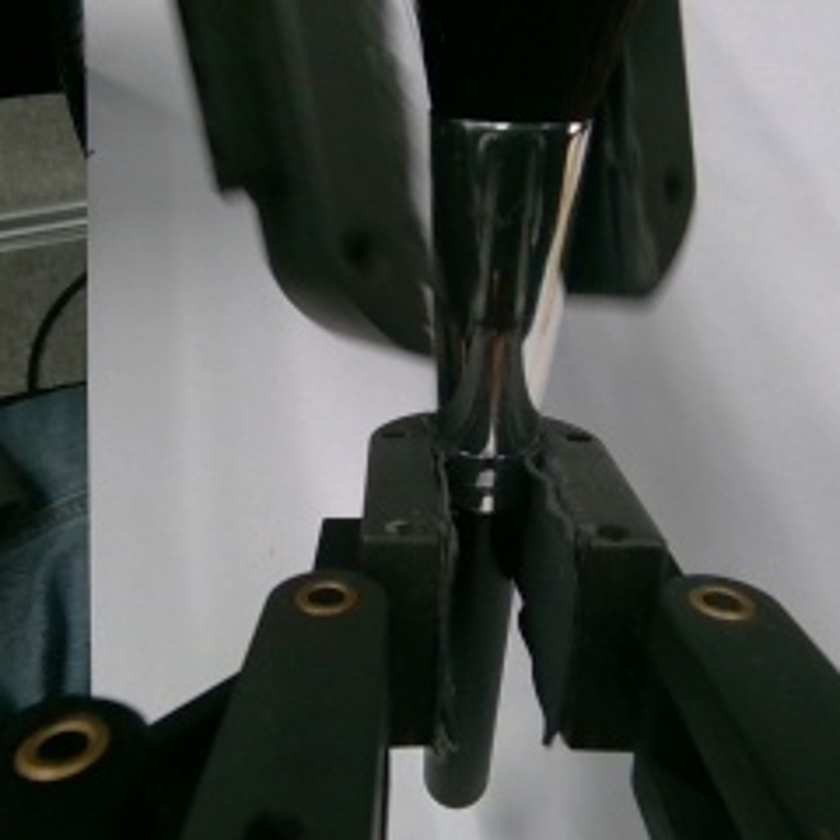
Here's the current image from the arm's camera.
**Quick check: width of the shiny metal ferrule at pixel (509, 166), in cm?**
1.3 centimeters, roughly.

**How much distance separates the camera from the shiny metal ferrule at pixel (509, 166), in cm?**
Around 6.9 centimeters.

